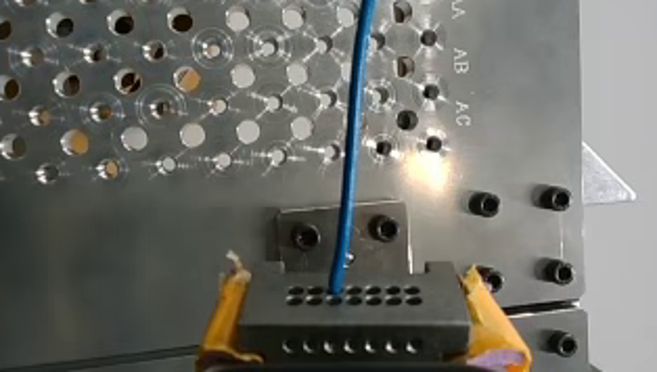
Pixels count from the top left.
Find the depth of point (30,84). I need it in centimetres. 22.0 centimetres
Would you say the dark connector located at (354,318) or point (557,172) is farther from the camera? point (557,172)
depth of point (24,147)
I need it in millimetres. 223 millimetres
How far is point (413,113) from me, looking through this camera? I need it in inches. 9.5 inches
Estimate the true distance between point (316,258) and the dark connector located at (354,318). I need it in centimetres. 13.2 centimetres
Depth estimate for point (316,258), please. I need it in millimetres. 233 millimetres
